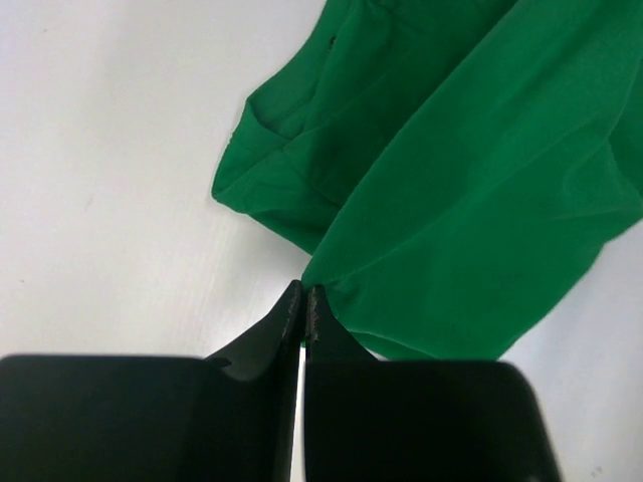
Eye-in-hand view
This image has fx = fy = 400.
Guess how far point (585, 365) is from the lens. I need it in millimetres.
270 millimetres

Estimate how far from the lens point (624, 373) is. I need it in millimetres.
269 millimetres

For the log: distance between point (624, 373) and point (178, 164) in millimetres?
339 millimetres

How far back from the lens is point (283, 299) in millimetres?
124 millimetres

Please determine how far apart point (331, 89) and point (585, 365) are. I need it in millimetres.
254 millimetres

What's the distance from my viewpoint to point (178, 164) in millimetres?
268 millimetres

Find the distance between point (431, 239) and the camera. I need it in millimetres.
237 millimetres

